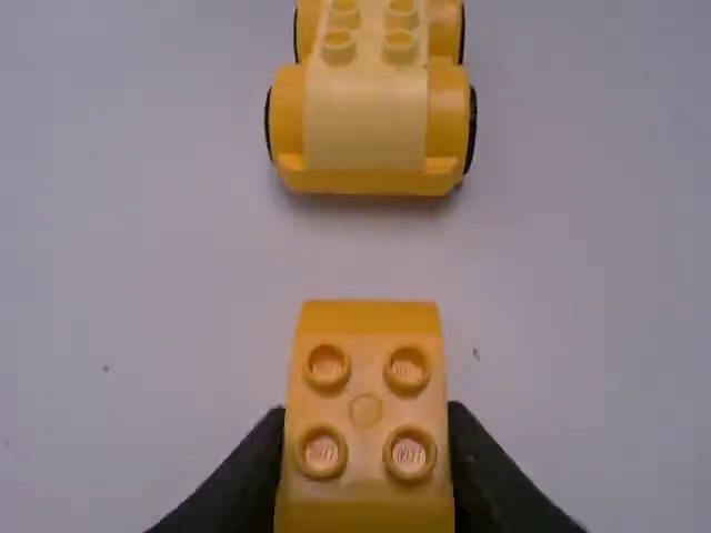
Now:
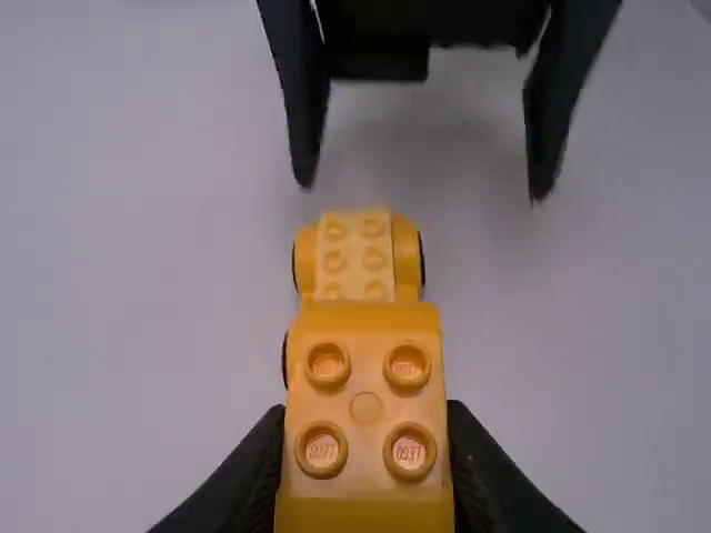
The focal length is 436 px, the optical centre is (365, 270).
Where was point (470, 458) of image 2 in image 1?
on the gripper
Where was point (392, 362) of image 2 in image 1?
moved
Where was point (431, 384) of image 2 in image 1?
moved
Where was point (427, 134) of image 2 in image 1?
out of view
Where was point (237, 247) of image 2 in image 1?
[228, 38]
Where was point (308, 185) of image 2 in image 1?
moved
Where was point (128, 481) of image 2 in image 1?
[44, 250]
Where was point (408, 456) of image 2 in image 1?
moved
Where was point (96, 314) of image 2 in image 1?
[41, 88]
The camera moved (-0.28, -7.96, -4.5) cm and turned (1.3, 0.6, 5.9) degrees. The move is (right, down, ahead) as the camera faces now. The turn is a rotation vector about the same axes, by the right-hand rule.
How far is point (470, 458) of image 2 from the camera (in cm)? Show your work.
Same point in image 1: it moves with the camera, so can't triangulate
Depth by eye ≈ 6.9 cm
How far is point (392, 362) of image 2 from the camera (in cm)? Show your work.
Same point in image 1: it moved, so can't triangulate
Depth by eye ≈ 9.1 cm
